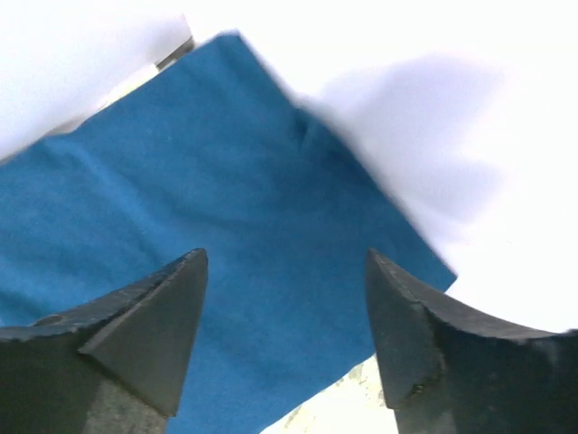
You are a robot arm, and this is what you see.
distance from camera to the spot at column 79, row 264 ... 22.3 cm
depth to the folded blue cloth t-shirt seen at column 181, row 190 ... 23.6 cm
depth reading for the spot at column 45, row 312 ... 21.7 cm
